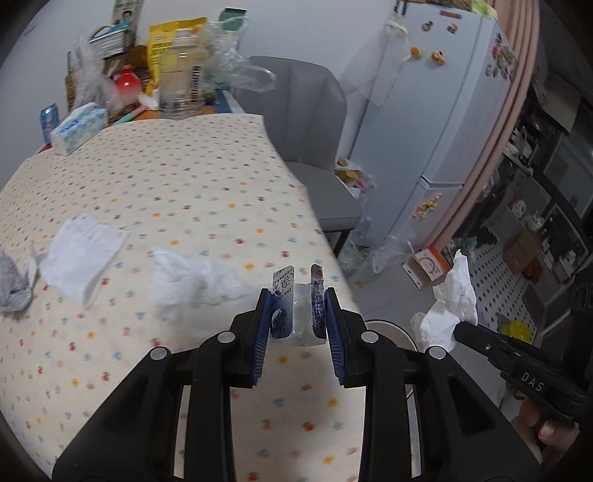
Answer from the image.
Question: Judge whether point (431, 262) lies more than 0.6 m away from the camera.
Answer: Yes.

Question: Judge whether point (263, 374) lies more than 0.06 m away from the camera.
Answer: Yes.

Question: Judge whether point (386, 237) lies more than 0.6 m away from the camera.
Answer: Yes.

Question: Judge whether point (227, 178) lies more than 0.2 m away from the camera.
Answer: Yes.

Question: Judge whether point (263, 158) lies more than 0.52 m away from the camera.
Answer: No.

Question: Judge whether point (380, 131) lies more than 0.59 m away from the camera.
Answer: Yes.

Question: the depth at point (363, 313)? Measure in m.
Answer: Around 1.033 m.

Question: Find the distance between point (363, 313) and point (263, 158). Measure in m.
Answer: Around 0.923 m.

